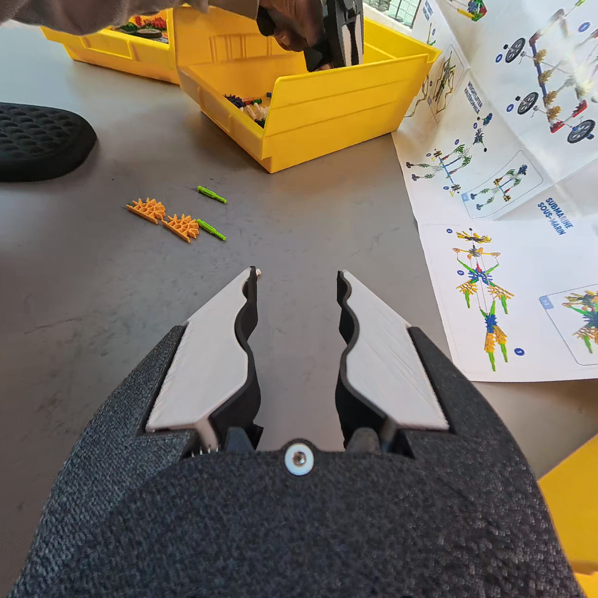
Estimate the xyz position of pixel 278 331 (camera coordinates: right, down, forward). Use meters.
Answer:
(-0.017, 0.027, 0.210)

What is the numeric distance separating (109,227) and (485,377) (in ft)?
1.21

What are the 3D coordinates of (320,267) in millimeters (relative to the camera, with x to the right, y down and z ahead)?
(22, -31, 252)

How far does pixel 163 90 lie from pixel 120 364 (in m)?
0.45

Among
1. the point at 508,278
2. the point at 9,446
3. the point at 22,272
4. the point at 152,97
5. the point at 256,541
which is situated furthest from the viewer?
the point at 152,97

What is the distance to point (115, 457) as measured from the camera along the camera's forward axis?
0.06 metres

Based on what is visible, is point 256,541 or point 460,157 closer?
point 256,541

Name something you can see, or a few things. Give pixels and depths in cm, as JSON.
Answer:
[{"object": "folded instruction sheet", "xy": [505, 226], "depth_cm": 28.4}]

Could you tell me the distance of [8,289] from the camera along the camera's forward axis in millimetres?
200

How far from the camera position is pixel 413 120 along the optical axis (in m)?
0.42

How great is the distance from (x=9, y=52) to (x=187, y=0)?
1.200 feet

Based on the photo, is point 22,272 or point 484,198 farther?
point 484,198

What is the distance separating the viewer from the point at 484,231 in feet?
0.96

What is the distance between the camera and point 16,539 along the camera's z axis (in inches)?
5.13

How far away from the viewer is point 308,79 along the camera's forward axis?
250 millimetres

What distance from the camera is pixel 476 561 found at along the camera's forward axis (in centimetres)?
4.0

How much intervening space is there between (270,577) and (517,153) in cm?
39.5

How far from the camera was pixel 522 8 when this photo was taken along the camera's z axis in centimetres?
25.2
